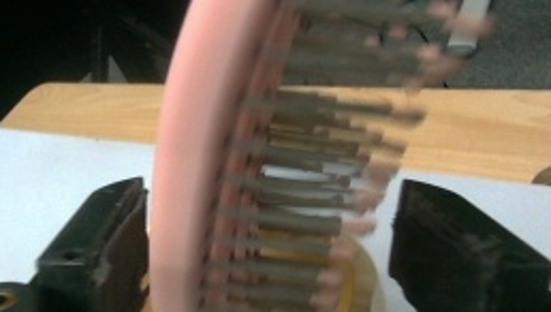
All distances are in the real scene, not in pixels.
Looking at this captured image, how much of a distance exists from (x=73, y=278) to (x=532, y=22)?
57.24 inches

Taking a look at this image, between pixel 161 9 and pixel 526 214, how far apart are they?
1366mm

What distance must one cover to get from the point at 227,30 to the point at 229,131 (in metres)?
0.014

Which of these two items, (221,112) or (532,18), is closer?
(221,112)

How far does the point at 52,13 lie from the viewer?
1.247m

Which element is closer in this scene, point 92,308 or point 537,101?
point 92,308

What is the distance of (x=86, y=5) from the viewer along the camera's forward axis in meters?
1.314

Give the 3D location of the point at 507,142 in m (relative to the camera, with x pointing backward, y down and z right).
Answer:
(-0.305, -0.008, 0.142)

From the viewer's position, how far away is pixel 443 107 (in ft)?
1.121

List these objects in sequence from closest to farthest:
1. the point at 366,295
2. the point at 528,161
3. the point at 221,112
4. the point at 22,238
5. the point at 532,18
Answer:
the point at 221,112, the point at 366,295, the point at 528,161, the point at 22,238, the point at 532,18

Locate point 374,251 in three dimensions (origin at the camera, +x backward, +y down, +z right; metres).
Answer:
(-0.254, 0.051, 0.052)

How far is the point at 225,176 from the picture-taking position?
7.3 centimetres

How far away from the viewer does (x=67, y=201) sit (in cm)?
35.1

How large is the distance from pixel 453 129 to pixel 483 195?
0.073 meters

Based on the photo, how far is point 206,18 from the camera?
6.4cm

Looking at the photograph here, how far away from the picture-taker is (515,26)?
4.266 feet

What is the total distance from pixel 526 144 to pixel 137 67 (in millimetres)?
1359

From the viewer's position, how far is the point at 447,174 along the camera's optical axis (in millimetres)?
296

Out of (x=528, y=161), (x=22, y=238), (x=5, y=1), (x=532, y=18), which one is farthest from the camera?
(x=532, y=18)

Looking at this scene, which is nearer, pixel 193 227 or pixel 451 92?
pixel 193 227

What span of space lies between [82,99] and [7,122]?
0.097 m

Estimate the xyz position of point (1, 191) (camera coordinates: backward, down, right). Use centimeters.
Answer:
(-38.4, 3.1, -24.2)

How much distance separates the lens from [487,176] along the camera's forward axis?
290 millimetres
